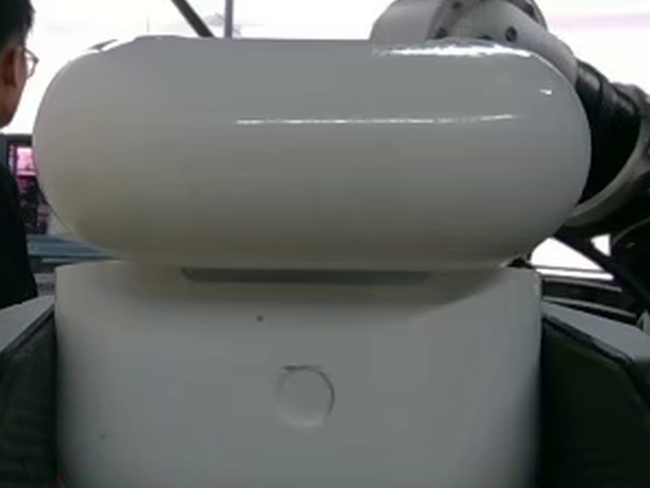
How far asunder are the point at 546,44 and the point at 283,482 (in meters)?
0.304

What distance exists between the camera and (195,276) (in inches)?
3.38

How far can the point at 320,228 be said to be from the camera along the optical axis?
7.9 centimetres

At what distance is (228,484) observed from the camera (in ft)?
0.276

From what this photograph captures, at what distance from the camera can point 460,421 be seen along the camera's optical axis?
0.087m

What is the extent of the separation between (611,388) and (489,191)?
21 mm

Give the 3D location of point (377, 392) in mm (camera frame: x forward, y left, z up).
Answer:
(86, -5, -15)

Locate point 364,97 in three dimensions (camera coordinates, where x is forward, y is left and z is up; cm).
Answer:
(7.9, -0.3, 1.3)

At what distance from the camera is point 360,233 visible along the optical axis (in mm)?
80

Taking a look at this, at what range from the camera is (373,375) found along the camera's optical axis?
86mm

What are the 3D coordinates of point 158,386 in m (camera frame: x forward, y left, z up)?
(0.083, 0.016, -0.014)

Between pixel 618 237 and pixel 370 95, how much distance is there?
14.38 inches

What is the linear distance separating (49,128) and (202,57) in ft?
0.052

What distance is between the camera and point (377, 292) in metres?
0.087

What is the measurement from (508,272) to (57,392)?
48 millimetres

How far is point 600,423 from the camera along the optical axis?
81mm

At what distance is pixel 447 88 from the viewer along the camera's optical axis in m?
0.080

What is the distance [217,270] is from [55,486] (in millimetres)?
28
